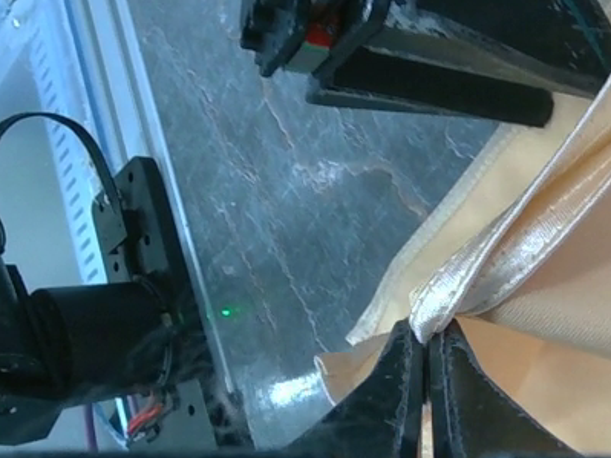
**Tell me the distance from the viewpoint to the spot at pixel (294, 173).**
32 cm

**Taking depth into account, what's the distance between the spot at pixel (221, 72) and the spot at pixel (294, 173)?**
8 cm

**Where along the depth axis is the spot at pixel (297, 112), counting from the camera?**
32 cm

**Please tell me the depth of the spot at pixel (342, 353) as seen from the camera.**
29 cm

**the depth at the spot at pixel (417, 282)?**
26 cm

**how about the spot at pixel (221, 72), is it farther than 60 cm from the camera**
nope

